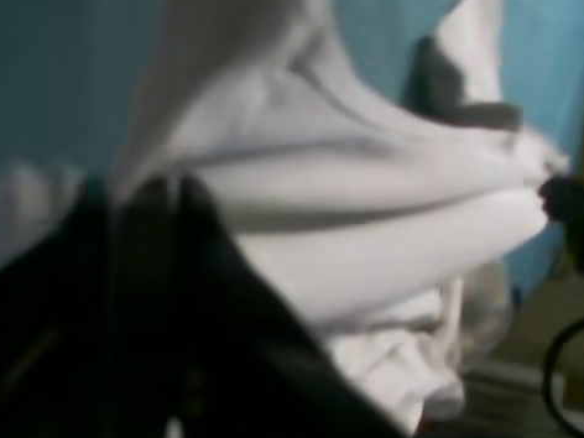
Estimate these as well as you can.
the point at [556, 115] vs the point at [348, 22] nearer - the point at [348, 22]
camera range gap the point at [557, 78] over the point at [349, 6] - 45.1 cm
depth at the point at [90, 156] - 21.3 cm
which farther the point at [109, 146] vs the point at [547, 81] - the point at [547, 81]
